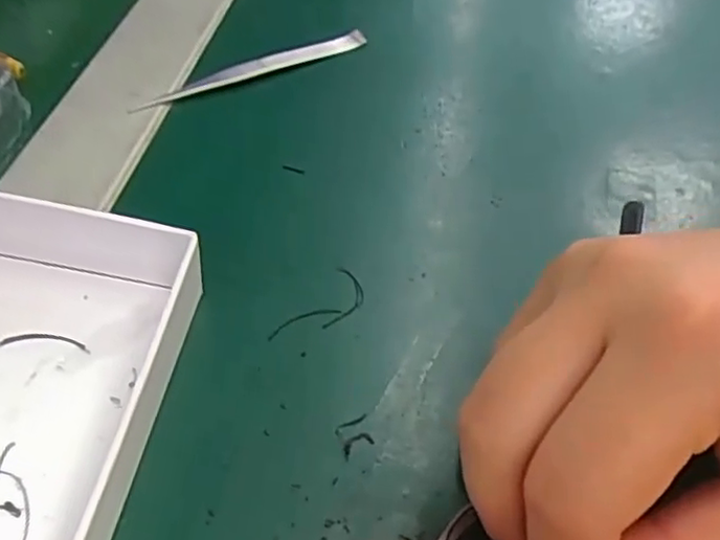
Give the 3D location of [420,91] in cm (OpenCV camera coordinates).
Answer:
(2.6, -7.8, 29.9)

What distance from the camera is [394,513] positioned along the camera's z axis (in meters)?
0.175

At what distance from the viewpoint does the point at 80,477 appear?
0.562 feet

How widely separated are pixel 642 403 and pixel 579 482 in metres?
0.019

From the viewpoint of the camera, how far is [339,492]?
177 mm

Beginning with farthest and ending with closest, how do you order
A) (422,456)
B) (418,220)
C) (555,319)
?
(418,220) → (422,456) → (555,319)

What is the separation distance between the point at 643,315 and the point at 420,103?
17.9 centimetres

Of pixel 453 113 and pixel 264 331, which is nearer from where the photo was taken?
pixel 264 331

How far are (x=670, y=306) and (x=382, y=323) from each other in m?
0.101

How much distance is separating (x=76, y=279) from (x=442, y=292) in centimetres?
11.4

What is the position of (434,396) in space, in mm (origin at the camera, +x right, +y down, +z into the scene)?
(22, 36, 197)

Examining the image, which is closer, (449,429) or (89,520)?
(89,520)

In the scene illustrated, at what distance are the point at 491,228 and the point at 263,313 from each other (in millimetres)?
86

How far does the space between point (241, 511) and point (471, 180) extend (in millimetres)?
149

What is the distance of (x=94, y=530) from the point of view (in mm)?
164

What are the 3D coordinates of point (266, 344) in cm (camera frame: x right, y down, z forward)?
(-2.8, 2.2, 20.4)

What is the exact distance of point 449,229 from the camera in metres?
0.242

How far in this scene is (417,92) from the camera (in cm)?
29.8

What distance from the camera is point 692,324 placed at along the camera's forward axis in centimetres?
12.2

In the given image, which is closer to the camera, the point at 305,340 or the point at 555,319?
the point at 555,319

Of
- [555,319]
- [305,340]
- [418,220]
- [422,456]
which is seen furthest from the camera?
[418,220]

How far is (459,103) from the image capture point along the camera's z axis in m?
0.290

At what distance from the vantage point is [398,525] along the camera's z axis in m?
0.172
